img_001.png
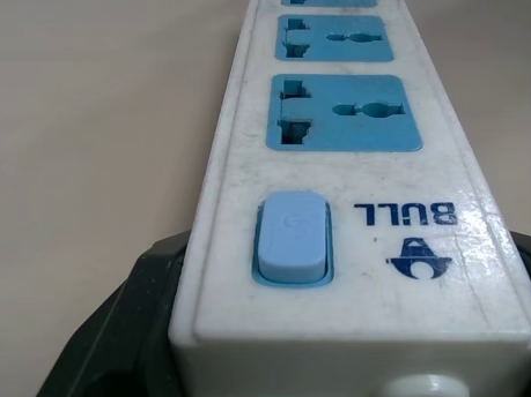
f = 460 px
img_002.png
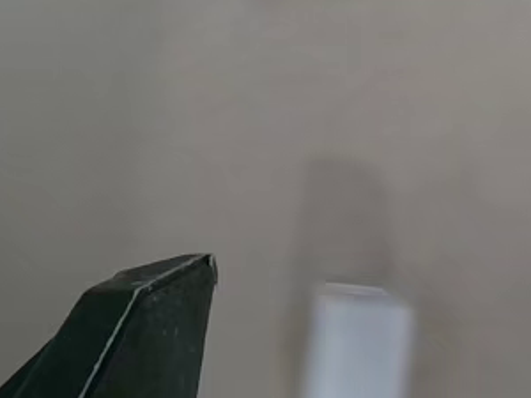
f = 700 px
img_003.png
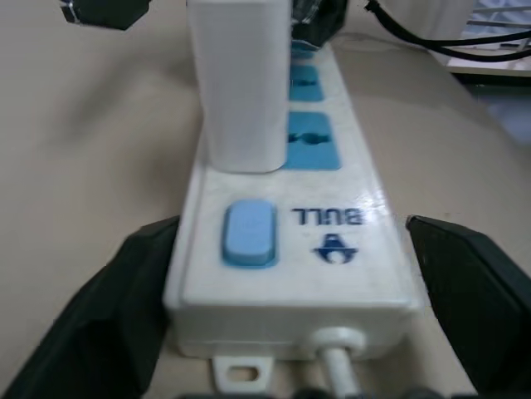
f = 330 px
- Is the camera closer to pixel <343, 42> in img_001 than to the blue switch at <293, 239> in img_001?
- no
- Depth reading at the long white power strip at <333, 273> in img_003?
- It's roughly 3.1 in from the lens.
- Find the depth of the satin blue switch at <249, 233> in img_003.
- It's 3.2 in away.
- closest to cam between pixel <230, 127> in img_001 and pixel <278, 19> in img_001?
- pixel <230, 127> in img_001
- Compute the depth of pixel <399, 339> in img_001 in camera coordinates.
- 2.4 in from the camera.
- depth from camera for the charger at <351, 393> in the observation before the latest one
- Maybe 6.0 in.
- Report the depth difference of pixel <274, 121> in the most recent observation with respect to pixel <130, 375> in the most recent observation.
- Around 0.9 in deeper.
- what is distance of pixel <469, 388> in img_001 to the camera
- Roughly 2.7 in.
